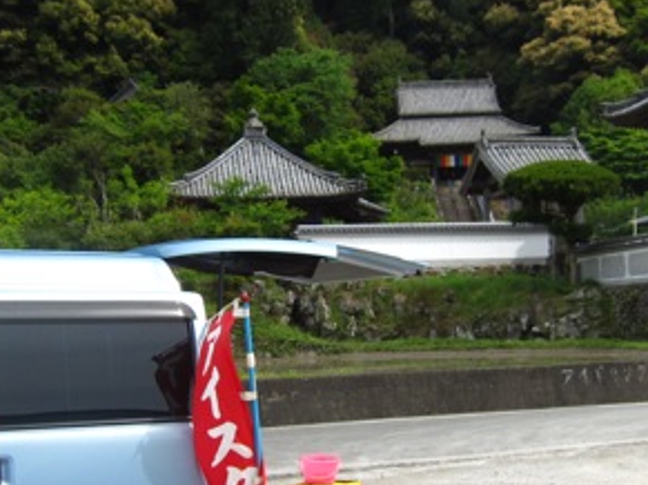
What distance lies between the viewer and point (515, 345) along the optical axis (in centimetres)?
2663

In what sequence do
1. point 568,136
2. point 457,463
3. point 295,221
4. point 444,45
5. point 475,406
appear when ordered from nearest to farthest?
point 457,463
point 475,406
point 295,221
point 568,136
point 444,45

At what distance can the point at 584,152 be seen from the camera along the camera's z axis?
44.2 meters

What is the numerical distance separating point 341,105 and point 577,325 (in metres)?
20.7

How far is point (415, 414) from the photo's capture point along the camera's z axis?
17063mm

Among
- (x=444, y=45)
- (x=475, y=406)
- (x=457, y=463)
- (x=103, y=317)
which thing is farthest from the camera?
(x=444, y=45)

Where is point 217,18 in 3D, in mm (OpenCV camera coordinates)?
(-5259, -10933, 51531)

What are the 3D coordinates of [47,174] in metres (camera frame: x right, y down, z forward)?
(-8.15, -1.99, 30.61)

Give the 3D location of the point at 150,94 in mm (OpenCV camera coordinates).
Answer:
(-7394, -6270, 44424)

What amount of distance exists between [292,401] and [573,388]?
17.5 feet

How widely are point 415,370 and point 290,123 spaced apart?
28561mm

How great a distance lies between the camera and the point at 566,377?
59.8 feet

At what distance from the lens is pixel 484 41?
68.8 meters

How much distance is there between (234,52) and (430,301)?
2454cm

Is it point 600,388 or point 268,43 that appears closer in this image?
point 600,388

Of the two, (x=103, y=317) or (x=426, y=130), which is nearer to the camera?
(x=103, y=317)

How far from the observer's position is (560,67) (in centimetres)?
5949

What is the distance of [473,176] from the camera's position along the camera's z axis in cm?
4637

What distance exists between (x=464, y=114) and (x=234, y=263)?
53.5m

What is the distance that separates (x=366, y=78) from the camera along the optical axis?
62870 millimetres

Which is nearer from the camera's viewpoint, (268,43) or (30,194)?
(30,194)

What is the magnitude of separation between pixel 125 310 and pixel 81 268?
31cm

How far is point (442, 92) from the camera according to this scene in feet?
196
